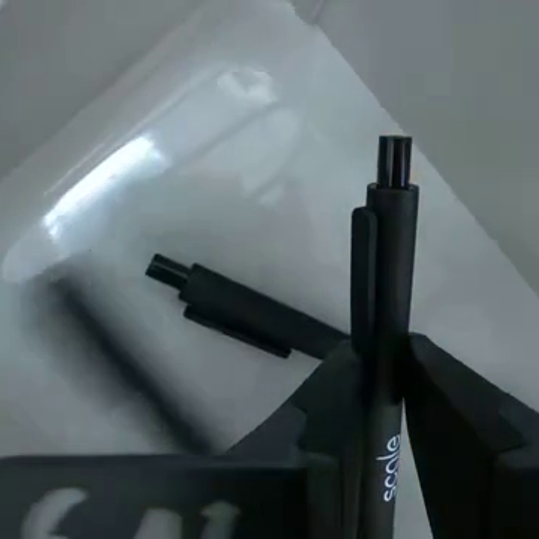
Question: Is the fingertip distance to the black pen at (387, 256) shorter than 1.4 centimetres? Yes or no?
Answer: no

